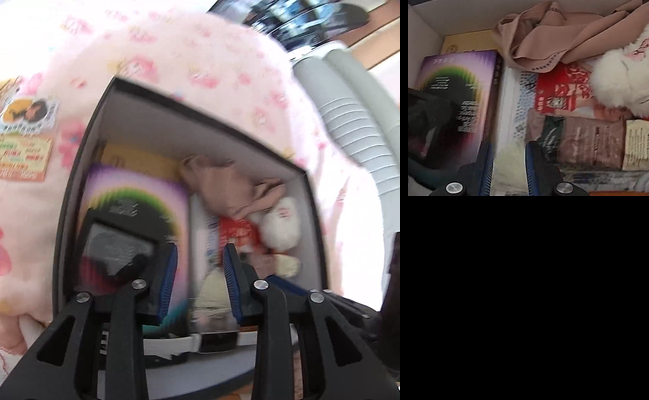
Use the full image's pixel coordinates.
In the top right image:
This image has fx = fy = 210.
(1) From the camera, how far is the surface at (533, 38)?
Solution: 0.184 meters
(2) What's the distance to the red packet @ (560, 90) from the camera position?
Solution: 0.187 meters
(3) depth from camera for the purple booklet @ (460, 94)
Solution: 0.207 meters
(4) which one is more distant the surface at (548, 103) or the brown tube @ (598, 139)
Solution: the surface at (548, 103)
